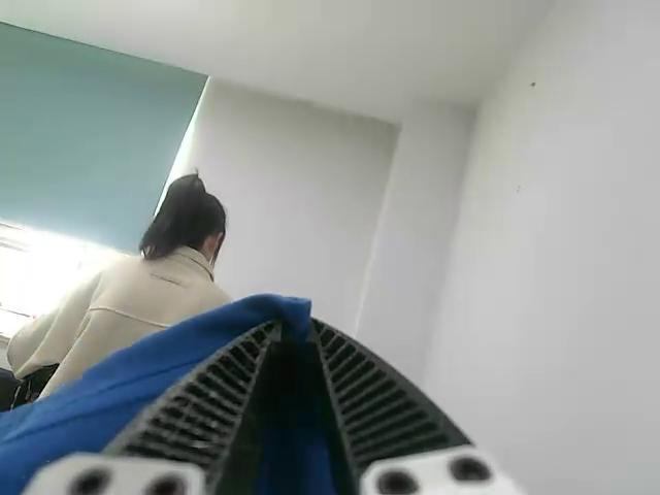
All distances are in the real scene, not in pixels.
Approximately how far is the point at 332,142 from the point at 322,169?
0.486ft

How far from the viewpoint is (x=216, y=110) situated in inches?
91.56

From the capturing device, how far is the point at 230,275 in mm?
2096

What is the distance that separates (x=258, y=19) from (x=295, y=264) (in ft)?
3.443

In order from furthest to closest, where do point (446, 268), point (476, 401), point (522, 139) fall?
point (446, 268), point (522, 139), point (476, 401)

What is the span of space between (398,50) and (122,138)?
1.390 meters

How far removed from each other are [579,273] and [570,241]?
0.098m

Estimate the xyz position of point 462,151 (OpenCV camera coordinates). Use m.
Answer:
(0.603, -0.392, 2.040)

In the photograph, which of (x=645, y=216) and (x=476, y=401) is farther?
(x=476, y=401)

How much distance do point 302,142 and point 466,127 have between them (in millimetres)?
757

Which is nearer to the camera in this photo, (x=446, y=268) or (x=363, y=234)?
(x=446, y=268)

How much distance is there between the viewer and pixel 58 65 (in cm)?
242.8

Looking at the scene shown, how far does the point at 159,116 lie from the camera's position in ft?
7.685

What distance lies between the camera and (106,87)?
238.9 centimetres

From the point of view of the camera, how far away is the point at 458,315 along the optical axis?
1626mm

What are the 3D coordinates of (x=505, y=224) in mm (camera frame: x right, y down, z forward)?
(570, -53, 1471)

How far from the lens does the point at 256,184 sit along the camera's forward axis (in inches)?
87.16

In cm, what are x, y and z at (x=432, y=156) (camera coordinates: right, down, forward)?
(47.7, -37.2, 205.4)

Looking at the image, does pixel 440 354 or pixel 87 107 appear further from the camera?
pixel 87 107

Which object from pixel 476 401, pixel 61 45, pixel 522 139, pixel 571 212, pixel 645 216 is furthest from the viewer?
pixel 61 45

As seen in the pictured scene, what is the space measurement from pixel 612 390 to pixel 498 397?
403 mm

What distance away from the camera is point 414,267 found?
1.912m

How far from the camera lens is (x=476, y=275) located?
1.572 meters
